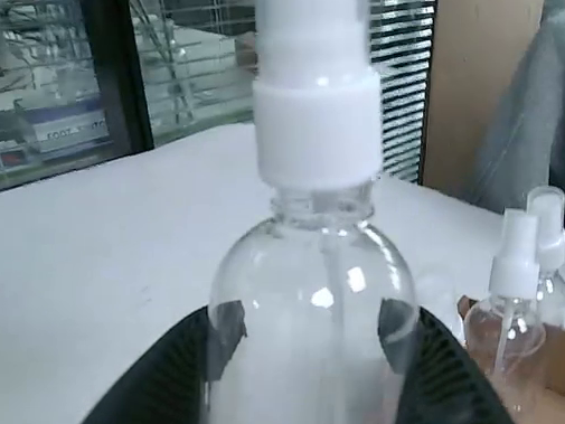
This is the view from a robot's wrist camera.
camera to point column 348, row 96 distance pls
Around 8.2 cm
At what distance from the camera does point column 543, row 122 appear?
Around 46.2 cm
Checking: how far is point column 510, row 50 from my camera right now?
Around 107.2 cm
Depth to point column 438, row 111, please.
Around 99.1 cm
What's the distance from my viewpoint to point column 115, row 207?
Around 54.9 cm
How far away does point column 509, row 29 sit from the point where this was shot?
Around 104.4 cm
